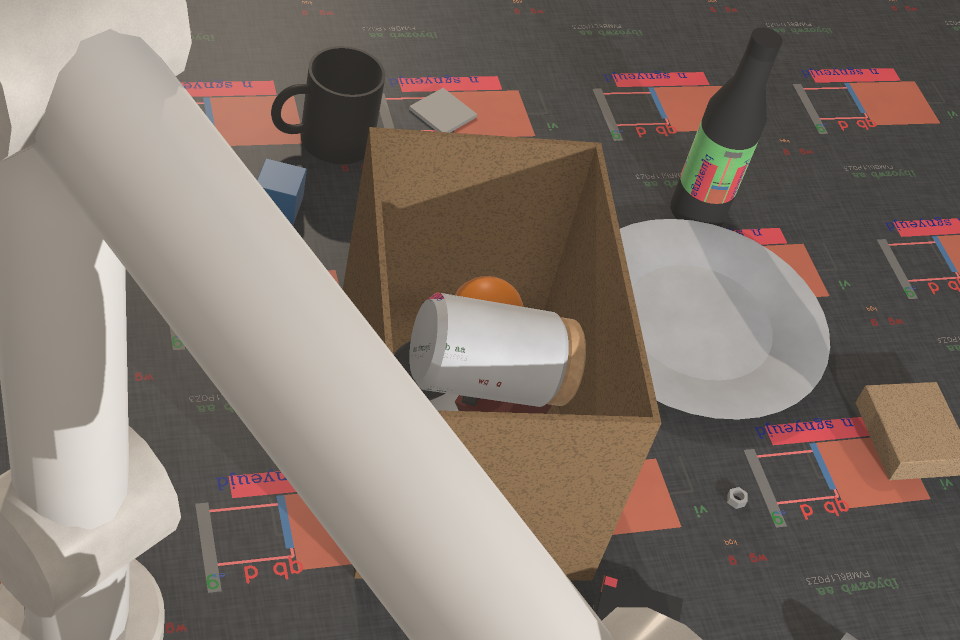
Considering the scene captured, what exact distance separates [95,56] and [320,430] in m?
0.202

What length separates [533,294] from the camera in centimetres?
144.6

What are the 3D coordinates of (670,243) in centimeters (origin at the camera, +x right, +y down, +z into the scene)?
(19.3, -7.8, 155.0)

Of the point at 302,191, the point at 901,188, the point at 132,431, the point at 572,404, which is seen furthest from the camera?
the point at 901,188

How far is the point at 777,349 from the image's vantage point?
1.486 meters

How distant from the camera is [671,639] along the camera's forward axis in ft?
2.266

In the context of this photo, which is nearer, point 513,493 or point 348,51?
point 513,493

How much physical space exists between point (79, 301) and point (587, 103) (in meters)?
0.945

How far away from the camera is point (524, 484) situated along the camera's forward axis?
3.810 feet

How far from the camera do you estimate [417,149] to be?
4.229ft

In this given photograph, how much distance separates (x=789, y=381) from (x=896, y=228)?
0.956 ft

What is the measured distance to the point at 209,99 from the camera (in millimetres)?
1584

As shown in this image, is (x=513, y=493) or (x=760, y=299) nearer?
(x=513, y=493)

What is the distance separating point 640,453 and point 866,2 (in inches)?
38.92

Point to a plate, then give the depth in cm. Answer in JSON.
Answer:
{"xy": [723, 320], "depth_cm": 150.1}

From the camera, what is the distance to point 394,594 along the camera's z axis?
0.685 metres

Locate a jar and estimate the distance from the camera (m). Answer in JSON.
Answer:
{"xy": [496, 351], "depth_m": 1.154}

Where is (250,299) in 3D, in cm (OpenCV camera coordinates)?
(-10.3, -0.9, 68.8)

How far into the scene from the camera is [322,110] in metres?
1.508
